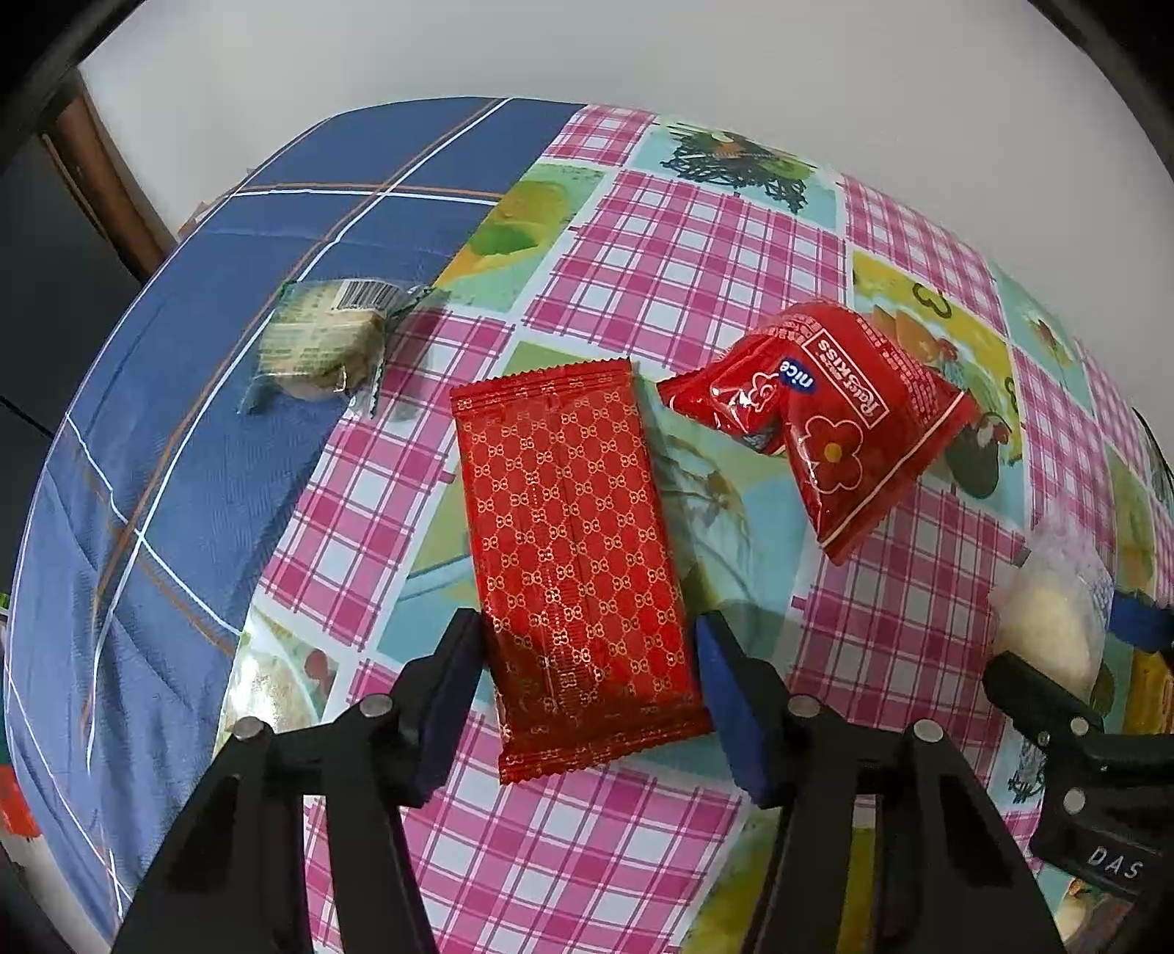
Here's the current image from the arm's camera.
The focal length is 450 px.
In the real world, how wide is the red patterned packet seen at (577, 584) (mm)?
~52 mm.

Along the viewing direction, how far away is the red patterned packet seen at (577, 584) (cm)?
~11.6 cm.

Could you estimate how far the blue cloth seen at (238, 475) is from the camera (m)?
~0.137 m.

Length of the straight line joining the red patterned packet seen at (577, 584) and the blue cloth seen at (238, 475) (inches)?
~5.4 in.

